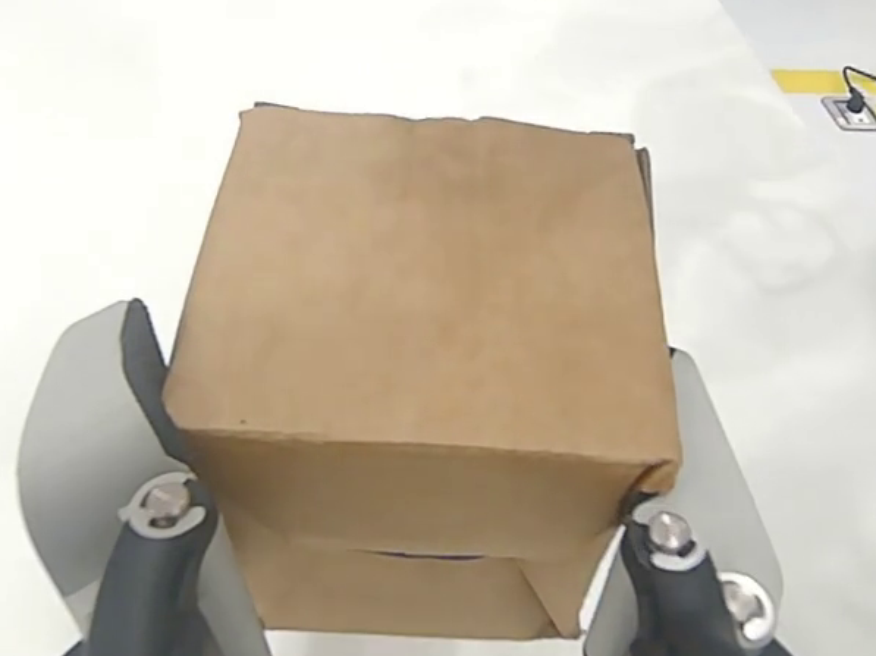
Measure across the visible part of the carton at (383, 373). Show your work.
Real size ≈ 7.2 cm
Opposite edges: (169, 361), (670, 391)
Size in the image = √((670 - 169)² + (391 - 361)²) = 502 px
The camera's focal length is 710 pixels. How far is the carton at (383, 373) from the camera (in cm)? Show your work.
Distance from the camera = focal length × real size / size in the image = 710 × 7.2 / 502 = 10.2 cm
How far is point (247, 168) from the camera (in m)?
0.127
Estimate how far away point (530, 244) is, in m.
0.117
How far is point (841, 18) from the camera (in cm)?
180.0
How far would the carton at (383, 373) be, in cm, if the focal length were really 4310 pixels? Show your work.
Distance from the camera = focal length × real size / size in the image = 4310 × 7.2 / 502 = 61.8 cm
